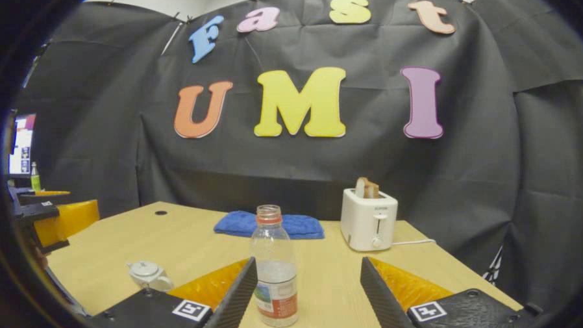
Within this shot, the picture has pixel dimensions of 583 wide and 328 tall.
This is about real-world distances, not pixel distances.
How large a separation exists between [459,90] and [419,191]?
0.463 m

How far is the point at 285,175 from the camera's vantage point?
77.7 centimetres

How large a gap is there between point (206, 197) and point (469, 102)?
1.165 metres

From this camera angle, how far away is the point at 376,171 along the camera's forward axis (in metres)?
0.688

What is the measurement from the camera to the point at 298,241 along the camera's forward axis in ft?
1.883

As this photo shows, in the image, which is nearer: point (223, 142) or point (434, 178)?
point (434, 178)

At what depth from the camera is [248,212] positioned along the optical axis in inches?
32.72

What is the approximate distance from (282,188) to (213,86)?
25.79 inches

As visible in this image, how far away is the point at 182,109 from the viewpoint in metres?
0.962

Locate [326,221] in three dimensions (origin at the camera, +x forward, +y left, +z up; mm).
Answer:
(753, -128, -248)

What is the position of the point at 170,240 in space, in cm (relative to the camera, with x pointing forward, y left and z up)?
(50.4, 36.8, -25.1)

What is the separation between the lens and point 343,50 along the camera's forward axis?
720mm

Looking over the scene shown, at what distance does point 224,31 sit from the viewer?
3.018 feet

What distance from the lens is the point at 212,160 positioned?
871 millimetres

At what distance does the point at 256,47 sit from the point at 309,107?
456 mm

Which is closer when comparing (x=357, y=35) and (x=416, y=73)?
(x=416, y=73)

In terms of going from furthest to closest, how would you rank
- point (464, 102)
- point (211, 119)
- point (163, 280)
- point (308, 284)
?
point (211, 119) → point (464, 102) → point (308, 284) → point (163, 280)
